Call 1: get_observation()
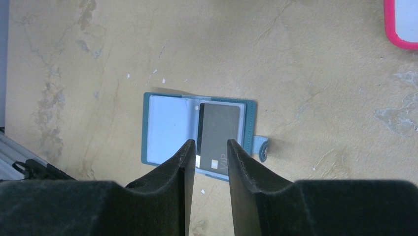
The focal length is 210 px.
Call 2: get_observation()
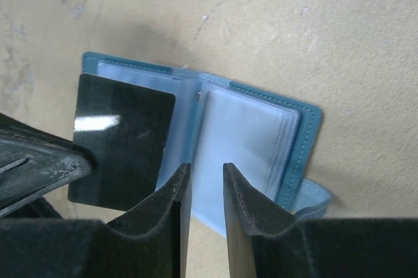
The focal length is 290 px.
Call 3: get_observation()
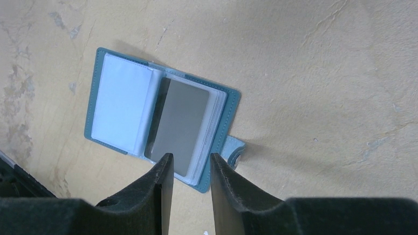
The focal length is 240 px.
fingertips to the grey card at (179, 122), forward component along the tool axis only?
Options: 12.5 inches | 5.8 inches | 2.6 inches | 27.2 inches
2.6 inches
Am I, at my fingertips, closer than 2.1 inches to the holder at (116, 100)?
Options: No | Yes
No
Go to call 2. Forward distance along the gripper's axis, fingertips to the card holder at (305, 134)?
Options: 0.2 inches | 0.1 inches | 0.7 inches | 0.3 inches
0.7 inches
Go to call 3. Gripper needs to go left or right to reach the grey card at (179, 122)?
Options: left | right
left
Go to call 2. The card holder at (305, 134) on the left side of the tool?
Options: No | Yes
No
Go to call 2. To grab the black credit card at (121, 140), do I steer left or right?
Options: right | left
left
